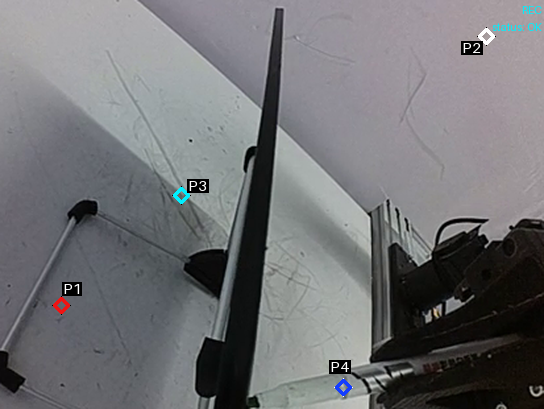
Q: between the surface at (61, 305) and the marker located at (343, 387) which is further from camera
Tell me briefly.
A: Probably the surface at (61, 305).
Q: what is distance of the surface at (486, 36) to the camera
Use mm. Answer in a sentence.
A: It's roughly 585 mm from the lens.
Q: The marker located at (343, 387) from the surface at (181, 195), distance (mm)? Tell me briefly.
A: Close to 309 mm.
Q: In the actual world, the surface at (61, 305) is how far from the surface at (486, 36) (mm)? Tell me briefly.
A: 640 mm
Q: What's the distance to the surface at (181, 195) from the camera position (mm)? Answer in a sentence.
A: The camera is 414 mm from the surface at (181, 195).
